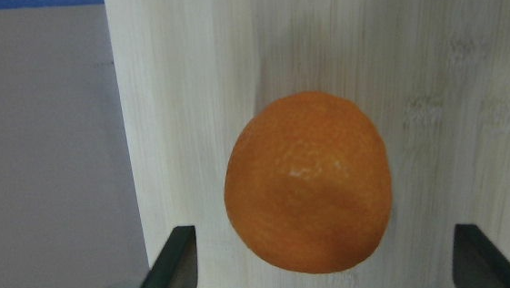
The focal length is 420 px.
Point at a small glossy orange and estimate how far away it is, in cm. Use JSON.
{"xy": [308, 181], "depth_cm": 13.0}
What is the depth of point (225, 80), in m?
0.177
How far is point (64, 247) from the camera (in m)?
0.233
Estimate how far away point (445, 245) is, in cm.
20.4
